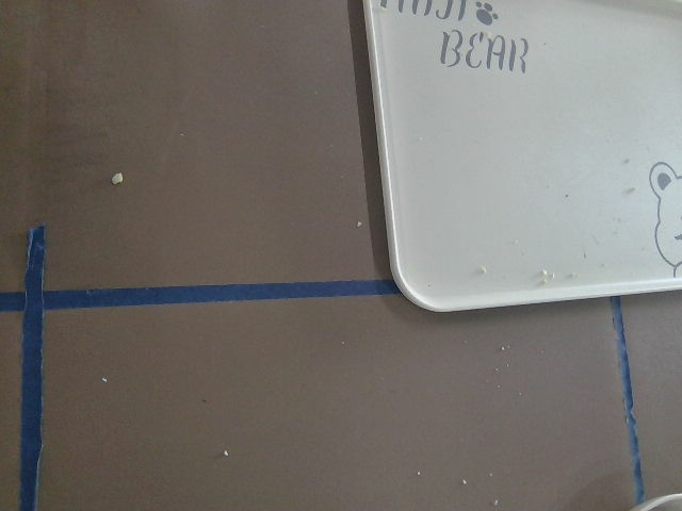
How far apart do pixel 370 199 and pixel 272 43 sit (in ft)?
0.394

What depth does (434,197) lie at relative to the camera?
345 millimetres

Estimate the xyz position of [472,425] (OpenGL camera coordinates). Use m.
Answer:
(0.088, -0.112, -0.331)

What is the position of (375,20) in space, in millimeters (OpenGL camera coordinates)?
(24, 168, -351)

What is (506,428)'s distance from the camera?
34.0cm

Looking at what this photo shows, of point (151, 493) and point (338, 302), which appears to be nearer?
point (151, 493)

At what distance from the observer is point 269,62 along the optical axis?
1.050 ft

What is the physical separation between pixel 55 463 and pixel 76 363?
0.164ft

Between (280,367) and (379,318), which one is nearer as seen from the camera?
(280,367)

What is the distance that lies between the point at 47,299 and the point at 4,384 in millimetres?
46

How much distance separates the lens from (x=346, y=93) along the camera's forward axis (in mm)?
336

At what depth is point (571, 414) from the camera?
360 millimetres

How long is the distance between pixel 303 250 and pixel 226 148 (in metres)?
0.078

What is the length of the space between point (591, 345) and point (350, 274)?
7.92 inches

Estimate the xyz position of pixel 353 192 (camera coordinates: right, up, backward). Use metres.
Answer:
(0.008, 0.044, -0.326)

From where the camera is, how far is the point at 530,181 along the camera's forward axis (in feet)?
1.236

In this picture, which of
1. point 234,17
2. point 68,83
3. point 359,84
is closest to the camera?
point 68,83

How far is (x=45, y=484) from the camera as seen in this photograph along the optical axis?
0.246m

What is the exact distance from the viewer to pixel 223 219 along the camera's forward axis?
29.5 centimetres

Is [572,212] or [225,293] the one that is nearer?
[225,293]

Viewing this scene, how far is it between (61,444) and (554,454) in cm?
31.2

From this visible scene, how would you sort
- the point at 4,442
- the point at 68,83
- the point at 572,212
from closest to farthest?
the point at 4,442 → the point at 68,83 → the point at 572,212

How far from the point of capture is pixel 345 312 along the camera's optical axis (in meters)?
0.312
